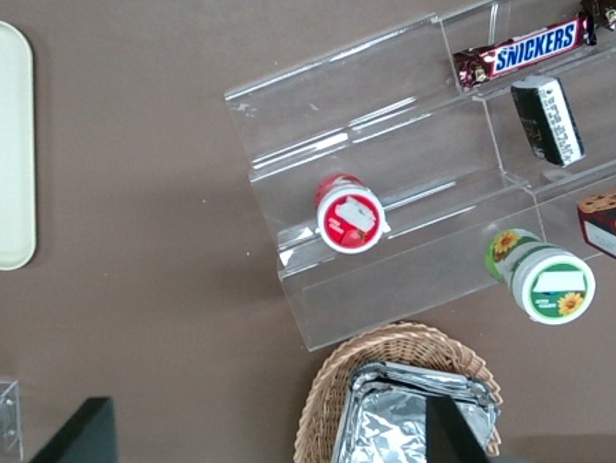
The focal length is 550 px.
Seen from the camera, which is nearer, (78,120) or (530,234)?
(530,234)

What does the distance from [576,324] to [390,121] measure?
0.323 meters

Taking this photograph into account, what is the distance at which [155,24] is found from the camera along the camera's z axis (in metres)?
0.538

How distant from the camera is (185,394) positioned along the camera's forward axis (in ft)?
2.138

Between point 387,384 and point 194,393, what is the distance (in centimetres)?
23.4

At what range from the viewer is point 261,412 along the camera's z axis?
2.169ft

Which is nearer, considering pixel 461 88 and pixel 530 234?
pixel 530 234

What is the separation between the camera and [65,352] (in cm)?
63.7

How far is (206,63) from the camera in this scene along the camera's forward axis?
0.549m

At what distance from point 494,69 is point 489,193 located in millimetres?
139

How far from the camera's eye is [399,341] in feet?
2.043

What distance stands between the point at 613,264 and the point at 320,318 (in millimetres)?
353

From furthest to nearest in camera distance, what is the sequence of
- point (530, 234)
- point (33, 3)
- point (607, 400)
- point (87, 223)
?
point (607, 400)
point (87, 223)
point (33, 3)
point (530, 234)

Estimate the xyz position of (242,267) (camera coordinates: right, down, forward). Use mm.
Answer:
(-73, 40, 611)

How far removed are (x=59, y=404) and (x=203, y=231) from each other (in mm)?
277

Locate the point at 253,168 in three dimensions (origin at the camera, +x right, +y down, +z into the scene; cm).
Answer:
(-5.8, -6.7, 57.8)

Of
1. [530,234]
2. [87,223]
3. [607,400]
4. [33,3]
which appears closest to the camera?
[530,234]

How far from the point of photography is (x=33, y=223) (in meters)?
0.590

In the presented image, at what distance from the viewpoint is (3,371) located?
2.113 ft

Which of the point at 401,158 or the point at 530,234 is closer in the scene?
the point at 530,234

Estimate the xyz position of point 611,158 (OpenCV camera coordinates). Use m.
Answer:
(0.316, -0.076, 0.566)

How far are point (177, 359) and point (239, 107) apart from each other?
0.299 m

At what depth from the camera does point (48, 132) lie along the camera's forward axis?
568 mm
